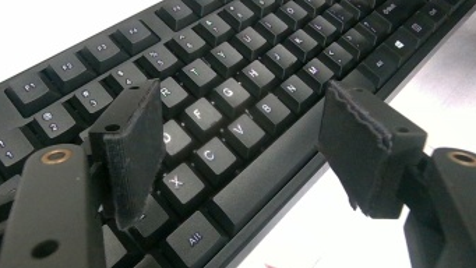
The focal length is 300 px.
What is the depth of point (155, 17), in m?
0.168
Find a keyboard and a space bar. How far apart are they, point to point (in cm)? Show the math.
Keyboard: pixel (295, 25), depth ≈ 17.8 cm
Space bar: pixel (260, 182), depth ≈ 13.1 cm
Difference in the image plane ≈ 8.8 cm
Depth difference = 17.8 - 13.1 = 4.7 cm
Total distance = √(difference in the image plane² + depth difference²) = √(8.8² + 4.7²) = 10.0 cm
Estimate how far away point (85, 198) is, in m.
0.065
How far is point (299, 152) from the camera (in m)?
0.141
